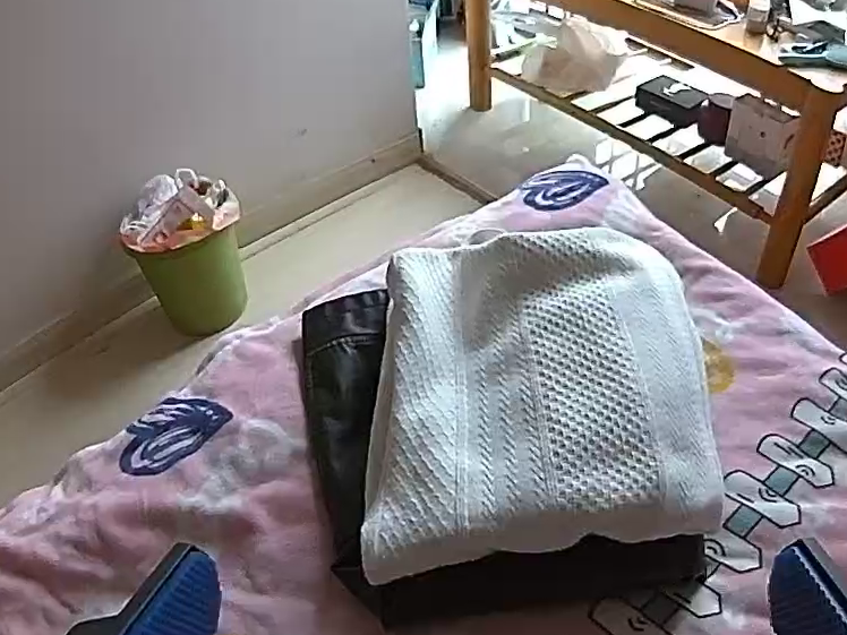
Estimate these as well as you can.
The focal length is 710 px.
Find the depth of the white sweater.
0.552 meters
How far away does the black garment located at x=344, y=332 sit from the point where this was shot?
0.713 meters
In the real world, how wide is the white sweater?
0.279 meters
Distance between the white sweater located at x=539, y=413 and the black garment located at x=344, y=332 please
0.257 meters
